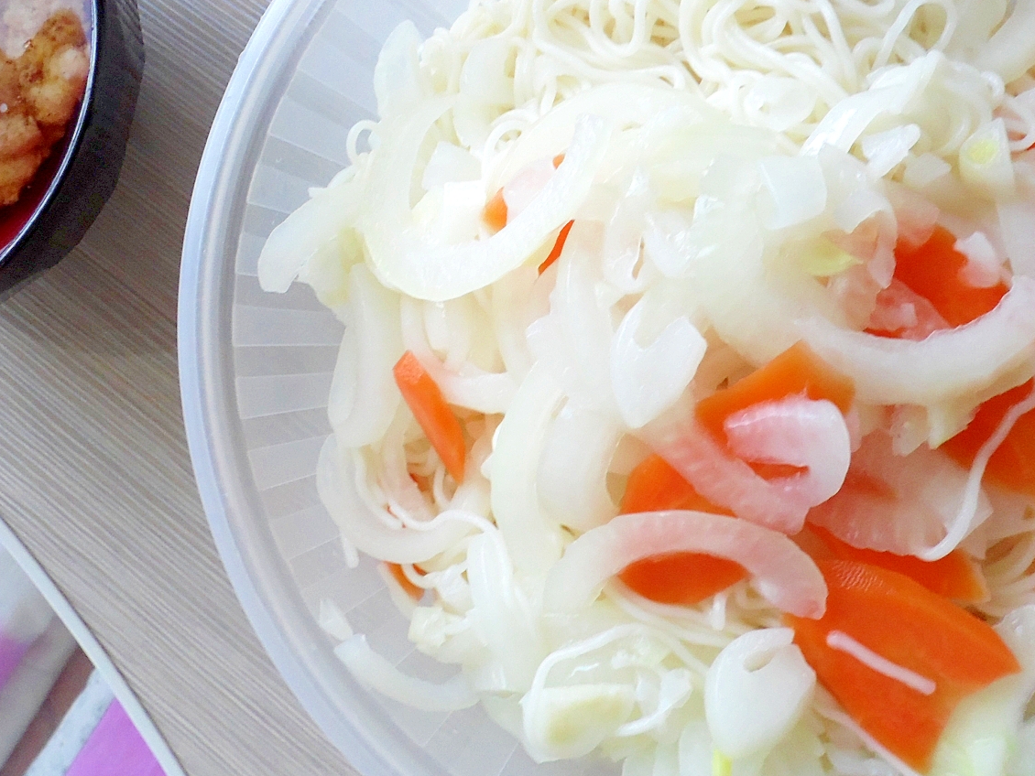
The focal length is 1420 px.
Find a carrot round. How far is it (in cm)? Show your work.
Location: (902, 645)
Edge pixels: (820, 570), (959, 700)
Apparent size = √((959 − 820)² + (700 − 570)²) = 190 px
Physical size ≈ 3.7 cm
Distance from the camera = focal length × physical size ÷ apparent size = 1420 × 3.7 ÷ 190 = 27.7 cm
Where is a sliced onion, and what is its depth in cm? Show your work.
Location: (684, 535)
Edge pixels: (563, 554), (816, 565)
Apparent size = √((816 − 563)² + (565 − 554)²) = 253 px
Physical size ≈ 4.9 cm
Distance from the camera = focal length × physical size ÷ apparent size = 1420 × 4.9 ÷ 253 = 27.5 cm
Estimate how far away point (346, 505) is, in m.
0.299
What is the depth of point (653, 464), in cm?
27.8
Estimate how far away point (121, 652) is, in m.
0.314
